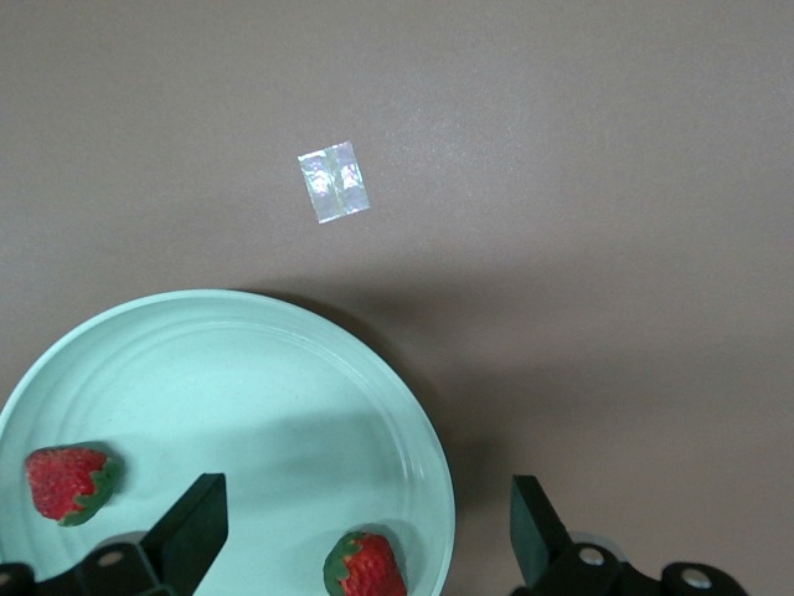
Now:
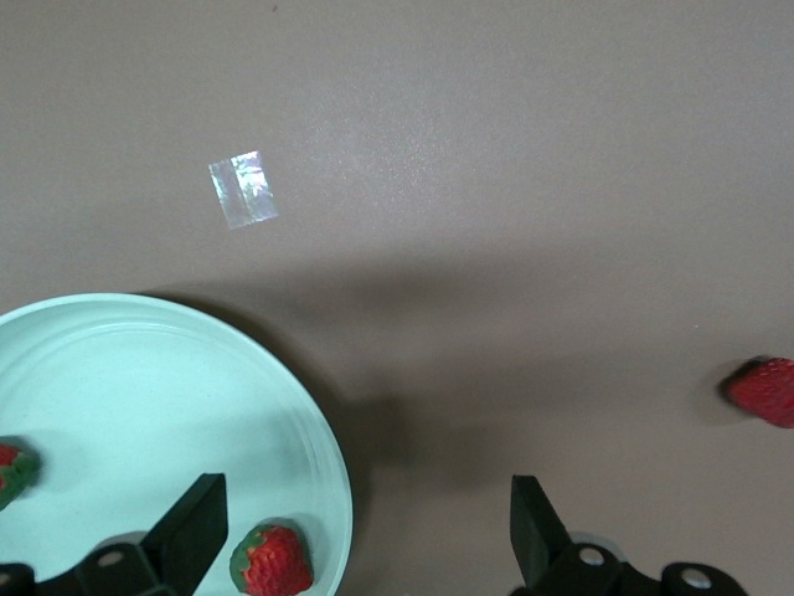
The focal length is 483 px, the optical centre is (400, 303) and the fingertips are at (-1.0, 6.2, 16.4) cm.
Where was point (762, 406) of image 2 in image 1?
out of view
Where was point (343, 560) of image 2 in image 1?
[443, 569]
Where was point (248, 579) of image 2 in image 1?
[347, 588]
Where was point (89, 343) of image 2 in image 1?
[177, 343]
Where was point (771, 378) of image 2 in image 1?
out of view
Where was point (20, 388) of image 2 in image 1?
[106, 391]
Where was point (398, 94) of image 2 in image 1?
[494, 80]
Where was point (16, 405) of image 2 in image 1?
[102, 409]
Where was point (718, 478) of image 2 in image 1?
out of view
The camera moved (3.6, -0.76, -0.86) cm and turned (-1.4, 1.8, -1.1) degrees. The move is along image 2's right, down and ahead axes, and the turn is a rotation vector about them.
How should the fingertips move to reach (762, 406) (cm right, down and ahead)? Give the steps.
Match in image 1: out of view, so can't triangulate
Estimated depth ≈ 21.9 cm
Right of the camera ≈ 16.6 cm
Down from the camera ≈ 4.7 cm
Offset = (right, down, depth) - fingertips = (16.6, 4.7, 21.9) - (-1.0, 6.2, 16.4) = (17.6, -1.5, 5.5) cm
Between the fingers? no
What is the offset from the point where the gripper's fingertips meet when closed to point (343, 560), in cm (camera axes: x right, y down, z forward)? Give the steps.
Match in image 1: (443, 569)
Lens distortion: small
With the camera's turn undone = (443, 569) rotated by (1.4, -1.8, 1.1) degrees = (422, 554)
Disparity in x = 422 - 343 = 79 px
Pixels from centre = 422 - 400 = 22 px
Depth = (focal length * move right - pixels from centre * move ahead) / disparity = (483 * 3.6 - 22 * (-0.86)) / 79 = (1738.8 - (-18.92)) / 79 = 1757.72 / 79 = 22.2 cm
Right of the camera ≈ -2.7 cm
Down from the camera ≈ 11.9 cm
Offset = (right, down, depth) - fingertips = (-2.7, 11.9, 22.2) - (-1.0, 6.2, 16.4) = (-1.7, 5.7, 5.8) cm
Between the fingers? no
